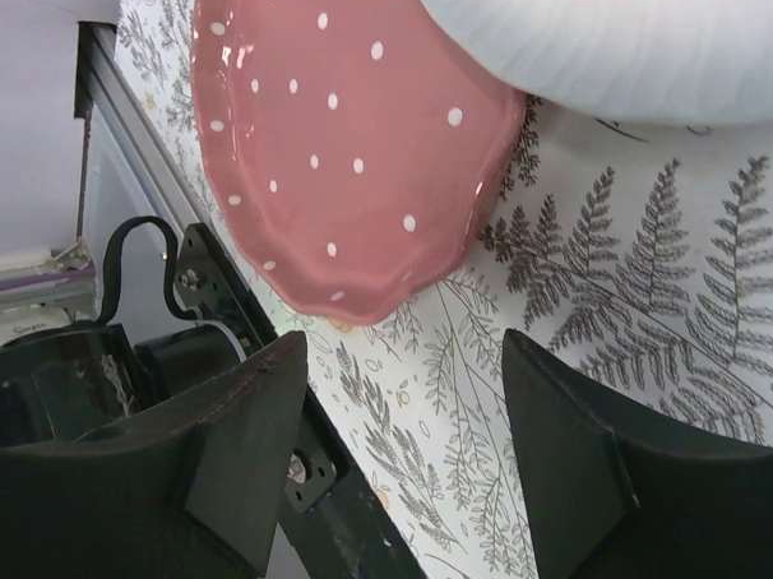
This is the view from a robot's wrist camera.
Do you need to move left to be aligned with the pink plate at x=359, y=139?
Options: No | Yes
-> Yes
What is the projected distance from the fingertips to the pink plate along the approach direction?
Options: 3.7 inches | 5.8 inches
-> 3.7 inches
